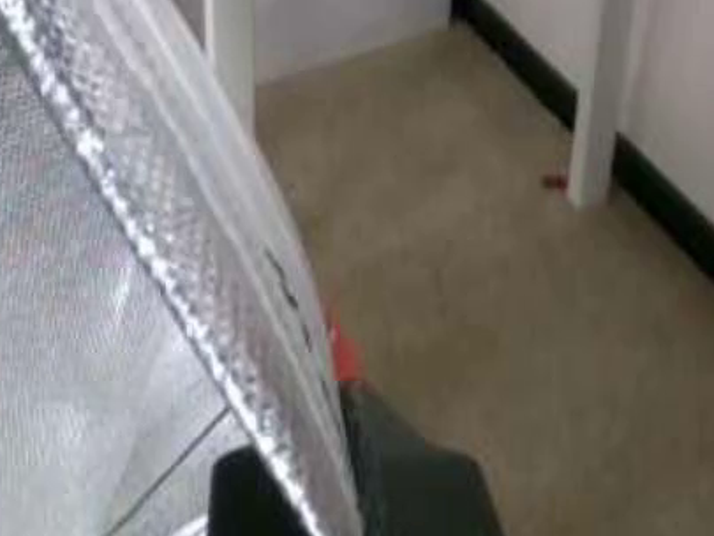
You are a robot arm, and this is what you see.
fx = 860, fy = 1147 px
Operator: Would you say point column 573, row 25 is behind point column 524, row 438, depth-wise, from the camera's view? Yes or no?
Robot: Yes
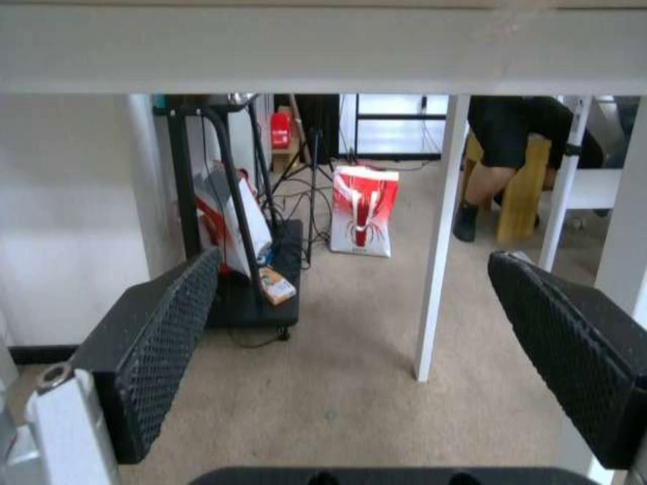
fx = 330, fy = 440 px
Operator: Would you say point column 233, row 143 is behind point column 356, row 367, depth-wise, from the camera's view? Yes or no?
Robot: Yes
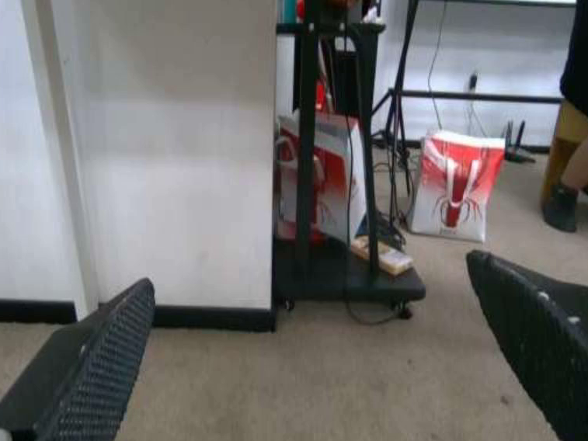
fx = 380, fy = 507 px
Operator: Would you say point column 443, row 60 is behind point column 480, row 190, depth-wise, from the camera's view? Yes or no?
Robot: Yes
